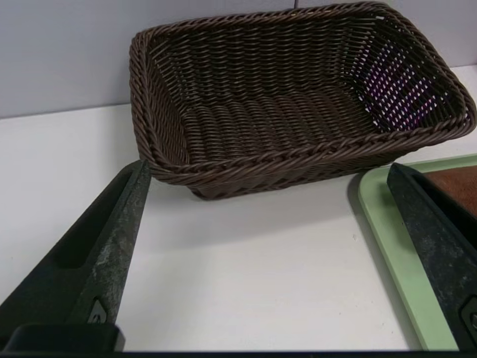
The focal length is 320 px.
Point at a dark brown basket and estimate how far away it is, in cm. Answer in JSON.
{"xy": [286, 97], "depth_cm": 41.0}
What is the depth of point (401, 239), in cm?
31.2
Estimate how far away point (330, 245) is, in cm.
31.1
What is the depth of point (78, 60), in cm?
36.0
